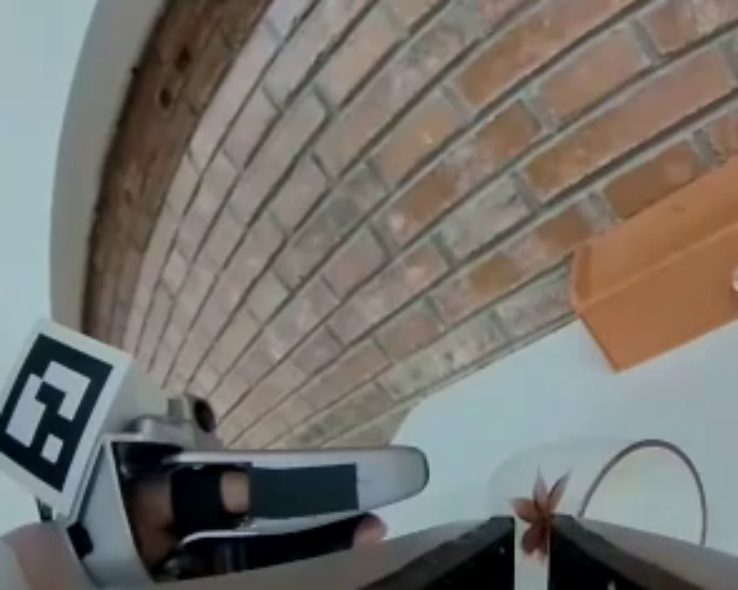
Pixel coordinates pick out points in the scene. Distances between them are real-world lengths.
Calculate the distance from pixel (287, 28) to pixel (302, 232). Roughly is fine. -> Approximately 259 mm.
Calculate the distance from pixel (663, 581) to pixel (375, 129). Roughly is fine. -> Approximately 463 mm.
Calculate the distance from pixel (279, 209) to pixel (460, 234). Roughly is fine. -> Approximately 267 mm.
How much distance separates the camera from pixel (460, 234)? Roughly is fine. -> It's roughly 431 mm from the lens.
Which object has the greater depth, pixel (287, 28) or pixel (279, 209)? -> Pixel (279, 209) is more distant.
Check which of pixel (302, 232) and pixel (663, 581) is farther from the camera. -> Pixel (302, 232) is further.
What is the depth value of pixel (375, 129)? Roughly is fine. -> Maybe 435 mm.
